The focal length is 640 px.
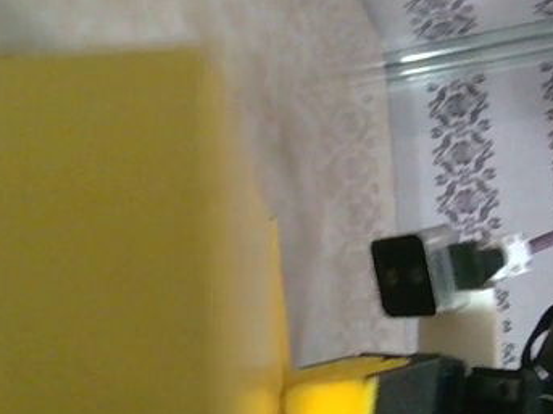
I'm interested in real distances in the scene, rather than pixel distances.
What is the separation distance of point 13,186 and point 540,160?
0.739m

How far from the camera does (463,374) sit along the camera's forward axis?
0.904ft

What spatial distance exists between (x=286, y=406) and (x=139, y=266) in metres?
0.190

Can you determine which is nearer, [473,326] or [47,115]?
[47,115]

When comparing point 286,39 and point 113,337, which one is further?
point 286,39

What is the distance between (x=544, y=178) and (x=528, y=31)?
0.171 meters

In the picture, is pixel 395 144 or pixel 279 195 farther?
pixel 395 144

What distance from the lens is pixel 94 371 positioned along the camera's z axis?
0.217 ft

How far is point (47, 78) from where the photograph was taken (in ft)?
0.215

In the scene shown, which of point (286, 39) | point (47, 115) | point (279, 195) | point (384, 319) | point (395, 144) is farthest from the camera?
point (395, 144)

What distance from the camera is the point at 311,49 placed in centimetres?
45.7

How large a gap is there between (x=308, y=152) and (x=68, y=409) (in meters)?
0.361

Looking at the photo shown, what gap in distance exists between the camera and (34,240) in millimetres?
66

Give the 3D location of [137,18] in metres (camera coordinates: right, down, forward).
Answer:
(-0.051, -0.070, 0.241)

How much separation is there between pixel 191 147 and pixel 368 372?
0.204 metres

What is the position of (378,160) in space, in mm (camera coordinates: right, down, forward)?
(101, -46, 633)

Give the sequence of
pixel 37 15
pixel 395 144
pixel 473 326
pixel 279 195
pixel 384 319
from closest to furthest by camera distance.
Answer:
pixel 37 15, pixel 473 326, pixel 279 195, pixel 384 319, pixel 395 144

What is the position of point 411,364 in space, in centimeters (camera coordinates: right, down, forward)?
(5.5, 6.5, 25.4)

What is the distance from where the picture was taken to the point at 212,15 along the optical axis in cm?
30.4

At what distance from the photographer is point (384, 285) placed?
12.29 inches

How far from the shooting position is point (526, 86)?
2.457ft

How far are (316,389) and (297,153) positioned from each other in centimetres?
18.6

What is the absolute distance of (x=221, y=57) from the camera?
30.8cm
